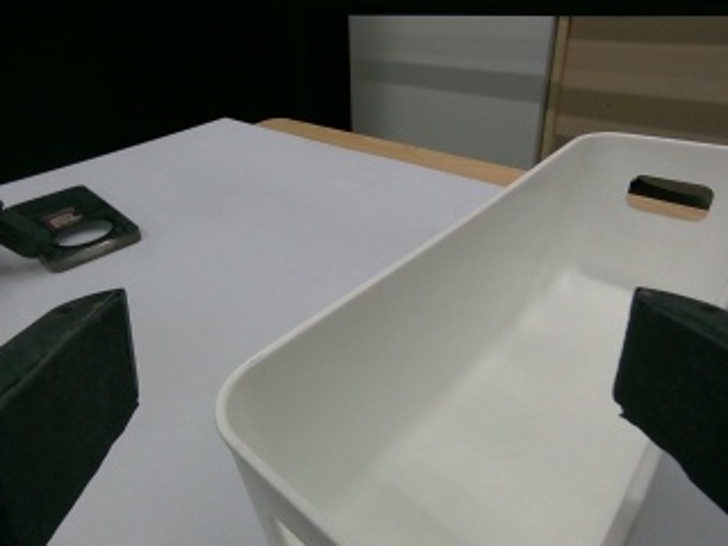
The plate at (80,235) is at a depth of 17 in.
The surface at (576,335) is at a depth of 11 in.
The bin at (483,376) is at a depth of 10 in.
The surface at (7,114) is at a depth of 39 in.
